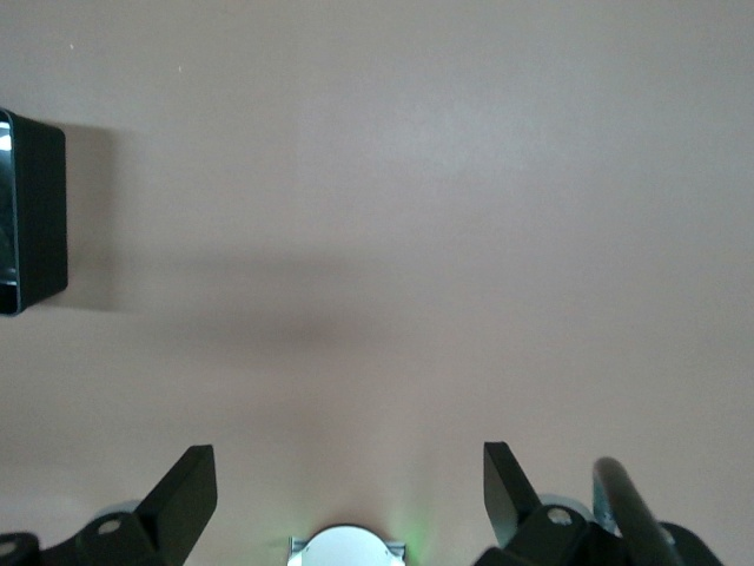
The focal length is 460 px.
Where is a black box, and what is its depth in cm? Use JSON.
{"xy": [32, 146], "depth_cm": 53.1}
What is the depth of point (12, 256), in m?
0.615
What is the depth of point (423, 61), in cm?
58.4
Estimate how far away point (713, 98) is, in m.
0.592
